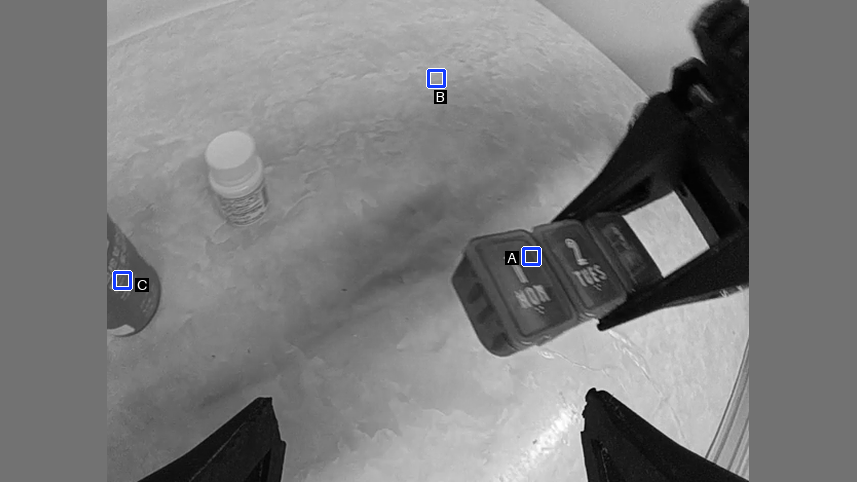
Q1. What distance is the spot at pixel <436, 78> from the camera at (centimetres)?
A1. 34.3 cm

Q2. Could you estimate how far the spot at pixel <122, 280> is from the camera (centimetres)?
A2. 13.4 cm

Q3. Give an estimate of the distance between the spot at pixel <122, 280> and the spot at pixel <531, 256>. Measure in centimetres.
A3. 18.6 cm

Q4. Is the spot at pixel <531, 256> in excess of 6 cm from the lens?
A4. Yep

